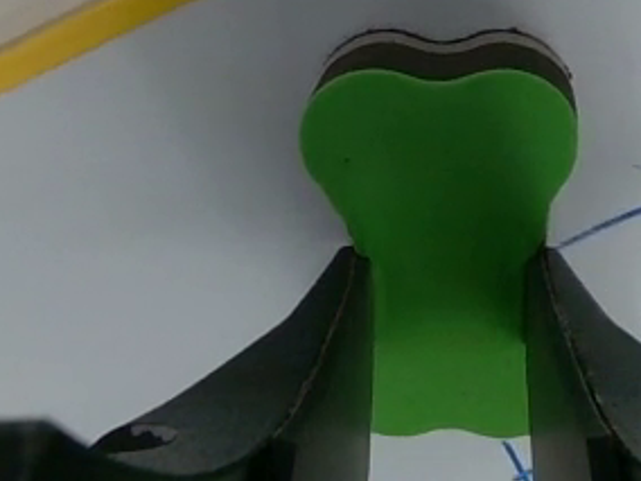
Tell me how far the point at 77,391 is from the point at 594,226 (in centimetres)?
11.7

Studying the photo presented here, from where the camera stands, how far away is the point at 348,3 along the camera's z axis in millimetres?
137

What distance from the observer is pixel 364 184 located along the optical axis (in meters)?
0.13

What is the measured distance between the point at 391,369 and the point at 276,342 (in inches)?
2.04

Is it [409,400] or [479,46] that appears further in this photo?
[409,400]

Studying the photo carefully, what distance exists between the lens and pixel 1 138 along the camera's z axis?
6.62 inches

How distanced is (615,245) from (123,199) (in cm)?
9.0

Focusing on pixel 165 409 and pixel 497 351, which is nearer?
pixel 165 409

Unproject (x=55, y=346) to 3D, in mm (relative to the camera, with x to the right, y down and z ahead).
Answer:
(-54, 21, 197)

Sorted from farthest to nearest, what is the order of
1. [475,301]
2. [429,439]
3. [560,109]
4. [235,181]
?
[429,439]
[235,181]
[475,301]
[560,109]

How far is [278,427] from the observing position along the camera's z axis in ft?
0.26

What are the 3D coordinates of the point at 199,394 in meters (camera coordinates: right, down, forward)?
(-0.011, 0.015, 0.091)

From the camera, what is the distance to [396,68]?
0.404 feet

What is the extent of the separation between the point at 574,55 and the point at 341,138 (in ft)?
0.13

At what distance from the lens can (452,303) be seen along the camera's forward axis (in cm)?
14.2

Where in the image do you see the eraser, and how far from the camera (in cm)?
[438,147], 12.7 cm

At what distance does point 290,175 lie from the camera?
15.8 cm

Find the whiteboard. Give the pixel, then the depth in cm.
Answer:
(100, 193), 17.0 cm

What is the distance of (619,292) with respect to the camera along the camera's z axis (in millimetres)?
157
